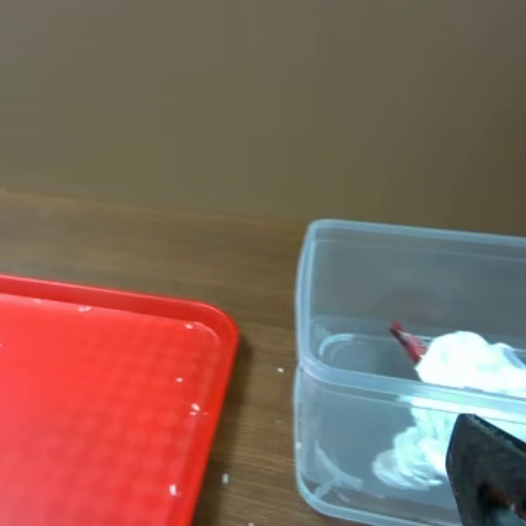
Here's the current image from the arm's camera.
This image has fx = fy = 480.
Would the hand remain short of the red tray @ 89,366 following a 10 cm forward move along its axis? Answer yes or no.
Yes

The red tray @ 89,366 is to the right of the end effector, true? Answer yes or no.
No

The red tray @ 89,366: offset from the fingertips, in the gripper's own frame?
10.5 cm left; 16.0 cm down; 23.5 cm forward

